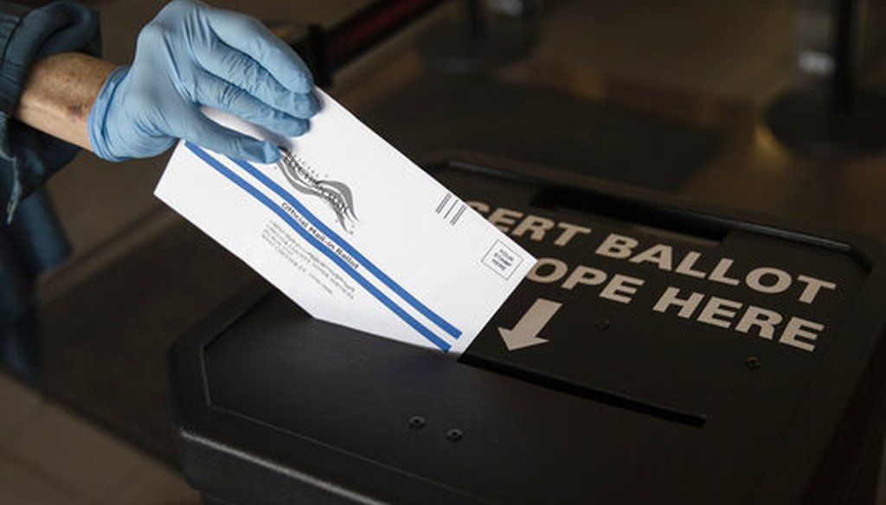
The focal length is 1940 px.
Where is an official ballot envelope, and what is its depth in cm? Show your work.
Pixel: (352, 231)
Edge pixels: (174, 154), (506, 297)
Apparent size = √((506 − 174)² + (297 − 154)²) = 361 px
Physical size ≈ 18.3 cm
Distance from the camera = focal length × physical size ÷ apparent size = 1940 × 18.3 ÷ 361 = 98.3 cm
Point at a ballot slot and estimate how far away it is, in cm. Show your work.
Pixel: (590, 393)
Edge pixels: (459, 359), (705, 421)
Apparent size = √((705 − 459)² + (421 − 359)²) = 254 px
Physical size ≈ 12.6 cm
Distance from the camera = focal length × physical size ÷ apparent size = 1940 × 12.6 ÷ 254 = 96.2 cm
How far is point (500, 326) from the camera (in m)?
1.014
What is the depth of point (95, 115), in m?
1.053
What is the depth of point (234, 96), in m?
0.979
